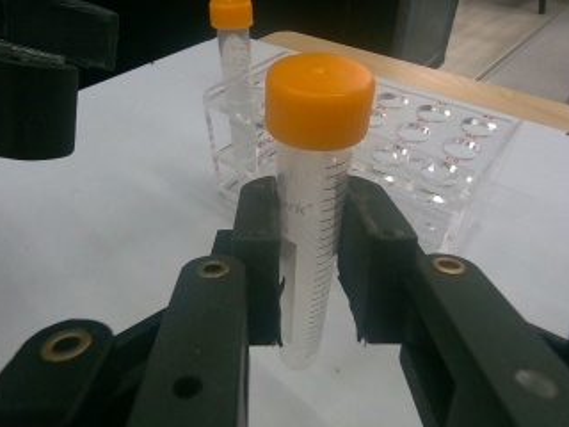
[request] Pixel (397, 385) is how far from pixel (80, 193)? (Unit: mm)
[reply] They're about 237 mm apart.
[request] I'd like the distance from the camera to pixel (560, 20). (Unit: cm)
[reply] About 259.0 cm.
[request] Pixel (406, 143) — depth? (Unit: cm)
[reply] Its depth is about 18.6 cm.
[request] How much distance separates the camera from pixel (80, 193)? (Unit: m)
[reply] Roughly 0.272 m.
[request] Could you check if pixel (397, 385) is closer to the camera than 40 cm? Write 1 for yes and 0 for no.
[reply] 1
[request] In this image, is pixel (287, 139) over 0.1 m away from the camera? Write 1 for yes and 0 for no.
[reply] 0
